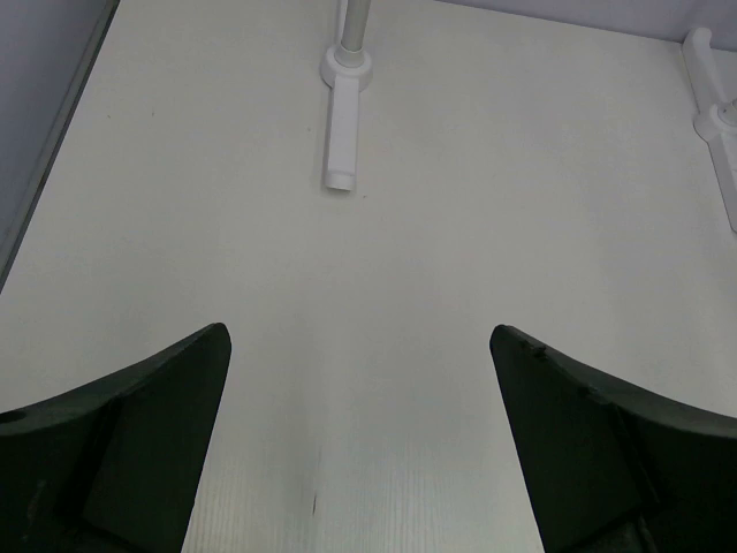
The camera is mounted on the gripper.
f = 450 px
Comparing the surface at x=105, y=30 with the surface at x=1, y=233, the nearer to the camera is the surface at x=1, y=233.
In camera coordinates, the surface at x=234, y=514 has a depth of 0.34 metres.
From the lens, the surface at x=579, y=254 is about 0.50 metres away.
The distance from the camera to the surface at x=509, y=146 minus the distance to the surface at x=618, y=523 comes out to 0.47 metres.
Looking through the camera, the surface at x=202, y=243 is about 0.43 metres away.
